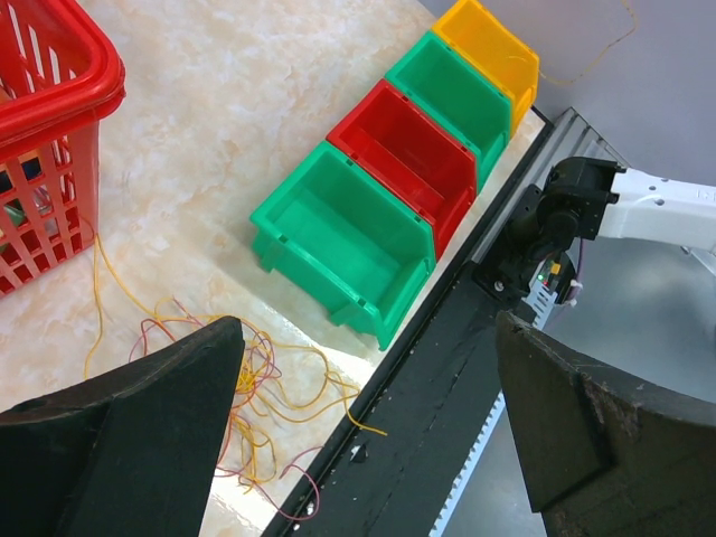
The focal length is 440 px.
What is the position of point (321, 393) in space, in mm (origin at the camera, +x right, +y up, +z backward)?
(-41, -122, -430)

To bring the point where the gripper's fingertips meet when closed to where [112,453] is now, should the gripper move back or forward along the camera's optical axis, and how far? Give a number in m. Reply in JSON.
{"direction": "back", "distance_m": 0.074}

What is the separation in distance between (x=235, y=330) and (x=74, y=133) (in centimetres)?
16.7

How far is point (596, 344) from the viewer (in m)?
0.587

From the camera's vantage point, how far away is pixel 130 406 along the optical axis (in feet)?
0.264

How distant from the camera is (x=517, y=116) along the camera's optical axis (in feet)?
2.018

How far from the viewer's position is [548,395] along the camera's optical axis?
0.103 metres

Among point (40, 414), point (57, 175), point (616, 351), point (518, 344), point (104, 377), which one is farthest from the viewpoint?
point (616, 351)

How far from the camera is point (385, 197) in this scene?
0.440m

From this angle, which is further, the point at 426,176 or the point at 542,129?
the point at 542,129

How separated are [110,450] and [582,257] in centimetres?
66.1

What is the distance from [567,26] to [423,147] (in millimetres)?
358

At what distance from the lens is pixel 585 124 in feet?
2.453

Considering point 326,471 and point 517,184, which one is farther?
point 517,184

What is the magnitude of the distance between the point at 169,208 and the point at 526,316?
0.435 metres

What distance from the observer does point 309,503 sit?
0.394 meters

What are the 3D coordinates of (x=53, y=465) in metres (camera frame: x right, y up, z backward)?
(-0.044, -0.028, -0.061)

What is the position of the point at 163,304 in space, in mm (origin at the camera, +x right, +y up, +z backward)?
(-185, -33, -402)

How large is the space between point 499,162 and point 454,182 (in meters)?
0.136

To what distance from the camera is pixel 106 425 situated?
7.3 cm

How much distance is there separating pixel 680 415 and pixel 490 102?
1.880ft

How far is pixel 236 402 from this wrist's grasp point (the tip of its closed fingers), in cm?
29.2

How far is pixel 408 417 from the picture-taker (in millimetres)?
453

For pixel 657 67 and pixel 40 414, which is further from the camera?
pixel 657 67

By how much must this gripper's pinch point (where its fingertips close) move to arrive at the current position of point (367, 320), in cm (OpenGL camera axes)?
(0.3, -2.9, -26.3)

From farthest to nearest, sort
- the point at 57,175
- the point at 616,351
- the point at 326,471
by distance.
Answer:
1. the point at 616,351
2. the point at 326,471
3. the point at 57,175

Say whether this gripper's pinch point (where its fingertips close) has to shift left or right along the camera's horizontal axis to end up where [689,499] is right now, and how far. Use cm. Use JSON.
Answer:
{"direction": "right", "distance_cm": 4.4}
